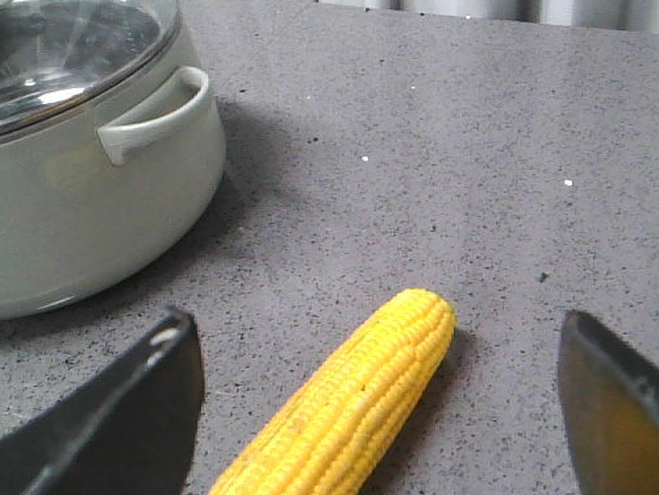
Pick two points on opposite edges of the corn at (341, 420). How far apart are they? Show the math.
Actual span ≈ 4.7 cm
Edges: (303, 385), (381, 456)
Apparent span = sqrt((381 - 303)^2 + (456 - 385)^2) = 105 px
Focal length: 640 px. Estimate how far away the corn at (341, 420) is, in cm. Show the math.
Depth = focal length * actual span / apparent span = 640 * 4.7 / 105 = 28.6 cm
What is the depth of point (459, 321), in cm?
37.2
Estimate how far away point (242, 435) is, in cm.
32.8
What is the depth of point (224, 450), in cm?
32.2
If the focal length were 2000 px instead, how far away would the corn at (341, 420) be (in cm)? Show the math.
Depth = focal length * actual span / apparent span = 2000 * 4.7 / 105 = 89.5 cm
